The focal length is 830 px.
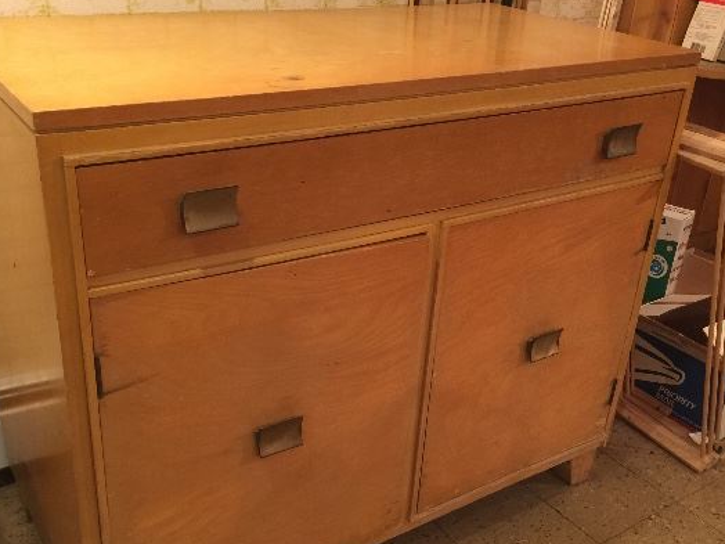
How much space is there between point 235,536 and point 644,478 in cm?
100

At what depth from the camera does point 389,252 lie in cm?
116

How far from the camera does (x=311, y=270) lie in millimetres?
1098

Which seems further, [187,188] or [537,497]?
[537,497]

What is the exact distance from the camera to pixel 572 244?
139 centimetres

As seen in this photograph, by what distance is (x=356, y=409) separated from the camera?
1257mm

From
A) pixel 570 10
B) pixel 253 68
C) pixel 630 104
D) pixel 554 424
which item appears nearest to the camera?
pixel 253 68

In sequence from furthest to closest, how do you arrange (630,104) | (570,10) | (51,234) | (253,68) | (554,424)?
(570,10), (554,424), (630,104), (253,68), (51,234)

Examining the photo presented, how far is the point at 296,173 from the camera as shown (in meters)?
1.03

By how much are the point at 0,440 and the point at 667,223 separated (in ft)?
5.12

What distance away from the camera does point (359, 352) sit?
121cm

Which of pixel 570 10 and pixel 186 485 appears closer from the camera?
pixel 186 485

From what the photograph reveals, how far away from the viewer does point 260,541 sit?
49.6 inches

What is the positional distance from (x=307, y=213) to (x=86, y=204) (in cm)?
28

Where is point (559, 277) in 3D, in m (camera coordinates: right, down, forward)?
(0.34, 0.01, 1.40)

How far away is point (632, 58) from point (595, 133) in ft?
0.41

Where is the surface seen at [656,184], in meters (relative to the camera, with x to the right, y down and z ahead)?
(0.52, -0.15, 1.46)

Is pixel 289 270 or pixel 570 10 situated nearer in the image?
pixel 289 270

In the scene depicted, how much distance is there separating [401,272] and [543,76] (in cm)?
35

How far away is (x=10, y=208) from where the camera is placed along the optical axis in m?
1.06

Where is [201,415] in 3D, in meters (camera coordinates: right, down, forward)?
(-0.21, 0.19, 1.10)

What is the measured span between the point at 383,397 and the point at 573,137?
50cm

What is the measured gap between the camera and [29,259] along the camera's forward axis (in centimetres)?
103
